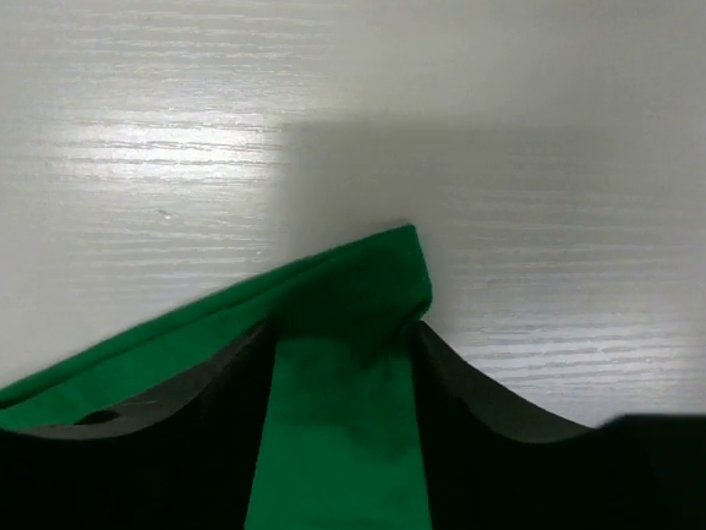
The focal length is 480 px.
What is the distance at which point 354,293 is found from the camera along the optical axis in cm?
13.9

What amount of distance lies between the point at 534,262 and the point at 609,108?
1.77 inches

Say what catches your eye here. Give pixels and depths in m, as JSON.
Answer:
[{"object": "green cloth", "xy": [338, 468], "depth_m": 0.164}]

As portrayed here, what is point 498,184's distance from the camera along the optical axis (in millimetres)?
130

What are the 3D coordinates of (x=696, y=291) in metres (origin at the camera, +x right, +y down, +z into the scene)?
(0.102, 0.008, 0.139)

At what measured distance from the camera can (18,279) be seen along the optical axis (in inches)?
5.77

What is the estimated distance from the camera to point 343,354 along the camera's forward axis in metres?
0.148

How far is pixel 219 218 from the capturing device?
137 millimetres

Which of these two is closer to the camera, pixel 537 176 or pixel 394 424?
pixel 537 176

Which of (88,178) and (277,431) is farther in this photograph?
(277,431)

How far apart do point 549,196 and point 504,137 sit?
21 millimetres

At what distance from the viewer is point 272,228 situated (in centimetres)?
13.8

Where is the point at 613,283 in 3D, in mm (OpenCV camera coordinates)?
(76, 5, 139)

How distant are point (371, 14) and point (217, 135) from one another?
0.050 meters

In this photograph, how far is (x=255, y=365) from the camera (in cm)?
12.0

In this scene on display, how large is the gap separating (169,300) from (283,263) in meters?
0.038

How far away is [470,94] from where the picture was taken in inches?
4.82

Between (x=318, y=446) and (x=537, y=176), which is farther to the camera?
(x=318, y=446)
